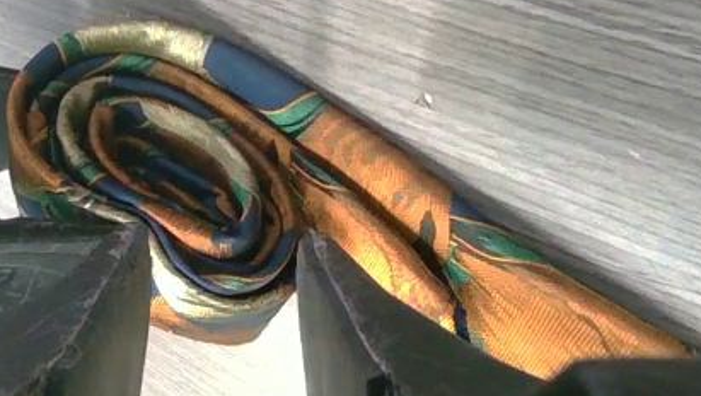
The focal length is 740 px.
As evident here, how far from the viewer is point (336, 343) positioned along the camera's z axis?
9.4 cm

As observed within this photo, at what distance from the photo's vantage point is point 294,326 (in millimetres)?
249

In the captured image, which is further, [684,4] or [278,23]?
[278,23]

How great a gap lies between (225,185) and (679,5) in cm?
11.4

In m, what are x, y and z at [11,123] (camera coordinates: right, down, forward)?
(-0.096, -0.021, 0.196)

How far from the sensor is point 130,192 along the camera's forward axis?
7.74 inches

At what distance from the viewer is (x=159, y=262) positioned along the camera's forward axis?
0.198 m

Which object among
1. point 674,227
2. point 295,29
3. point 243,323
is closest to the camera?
point 674,227

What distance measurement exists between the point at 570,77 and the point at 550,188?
0.027 metres

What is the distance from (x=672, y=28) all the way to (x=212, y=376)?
0.220 m

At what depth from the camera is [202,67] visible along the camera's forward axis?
192 millimetres

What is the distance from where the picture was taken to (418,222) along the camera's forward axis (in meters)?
0.184

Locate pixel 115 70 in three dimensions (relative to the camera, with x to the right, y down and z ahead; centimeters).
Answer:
(-6.5, -3.5, 19.4)

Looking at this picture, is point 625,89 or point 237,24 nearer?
point 625,89

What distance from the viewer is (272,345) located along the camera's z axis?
0.262 metres

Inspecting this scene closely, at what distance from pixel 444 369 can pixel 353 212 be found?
4.36 inches

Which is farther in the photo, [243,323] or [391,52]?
[243,323]

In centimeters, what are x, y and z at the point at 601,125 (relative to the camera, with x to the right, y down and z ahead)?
(4.9, -1.5, 15.6)

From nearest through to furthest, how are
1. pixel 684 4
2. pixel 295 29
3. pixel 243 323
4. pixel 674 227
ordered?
pixel 684 4, pixel 674 227, pixel 295 29, pixel 243 323

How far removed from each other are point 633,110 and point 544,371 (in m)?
0.068

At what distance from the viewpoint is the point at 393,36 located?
0.169 metres

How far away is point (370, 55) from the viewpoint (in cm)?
17.5
